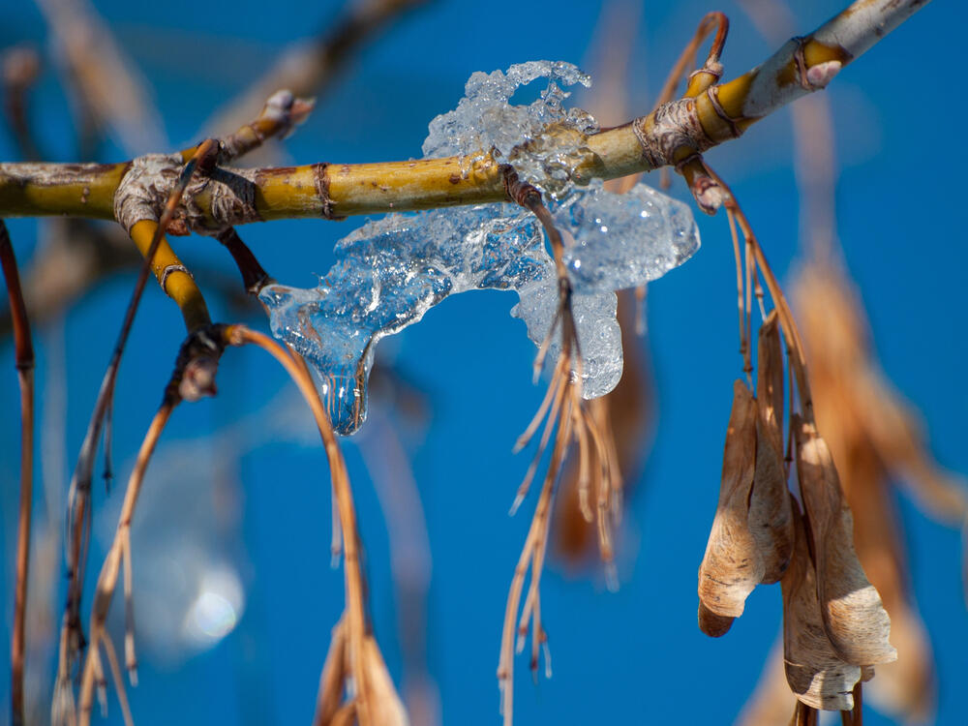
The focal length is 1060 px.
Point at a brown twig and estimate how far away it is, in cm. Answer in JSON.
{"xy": [93, 435], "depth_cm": 10.8}
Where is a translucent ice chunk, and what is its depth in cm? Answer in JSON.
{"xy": [489, 247], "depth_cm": 14.5}
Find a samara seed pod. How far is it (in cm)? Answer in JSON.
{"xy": [771, 461], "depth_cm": 12.3}
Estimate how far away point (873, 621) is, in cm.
11.8
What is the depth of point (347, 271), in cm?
14.4
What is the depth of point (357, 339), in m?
0.146
